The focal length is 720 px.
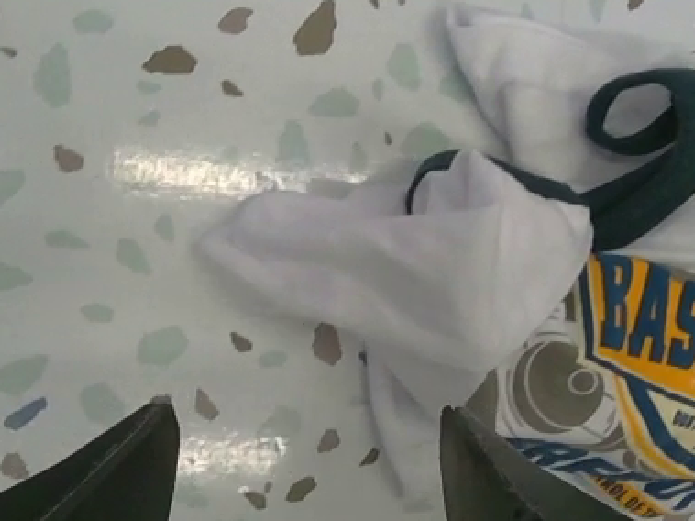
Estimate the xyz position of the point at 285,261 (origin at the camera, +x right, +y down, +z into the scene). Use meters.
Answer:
(-0.022, 0.001, 0.258)

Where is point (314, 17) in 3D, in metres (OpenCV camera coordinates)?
(-0.013, -0.095, 0.285)

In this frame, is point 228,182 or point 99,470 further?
point 228,182

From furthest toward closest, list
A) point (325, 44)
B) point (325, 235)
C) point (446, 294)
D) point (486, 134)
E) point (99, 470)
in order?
point (486, 134) > point (325, 44) > point (325, 235) > point (446, 294) > point (99, 470)

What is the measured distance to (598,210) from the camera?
28.5 cm

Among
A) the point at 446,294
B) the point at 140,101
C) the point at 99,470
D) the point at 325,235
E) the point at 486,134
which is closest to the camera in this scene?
the point at 99,470

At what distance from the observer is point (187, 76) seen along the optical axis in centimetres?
27.0

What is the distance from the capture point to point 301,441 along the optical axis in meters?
0.291

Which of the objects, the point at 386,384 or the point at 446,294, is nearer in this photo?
the point at 446,294

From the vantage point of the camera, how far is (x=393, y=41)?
29.6 cm

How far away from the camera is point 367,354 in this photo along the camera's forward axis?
0.960 ft

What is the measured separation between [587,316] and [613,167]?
79mm

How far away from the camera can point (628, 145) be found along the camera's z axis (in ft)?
0.929

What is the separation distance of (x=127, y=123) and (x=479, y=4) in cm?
15.4

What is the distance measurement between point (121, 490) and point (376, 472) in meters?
0.208

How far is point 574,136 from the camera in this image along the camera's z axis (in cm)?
30.3

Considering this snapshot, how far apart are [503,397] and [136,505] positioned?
0.157 meters

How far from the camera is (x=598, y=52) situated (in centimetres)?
30.5

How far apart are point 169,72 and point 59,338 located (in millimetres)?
106

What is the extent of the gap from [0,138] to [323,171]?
0.387 feet

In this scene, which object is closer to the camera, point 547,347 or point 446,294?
point 446,294

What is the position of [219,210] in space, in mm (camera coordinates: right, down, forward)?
(-49, -19, 276)

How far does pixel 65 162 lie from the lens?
257 millimetres
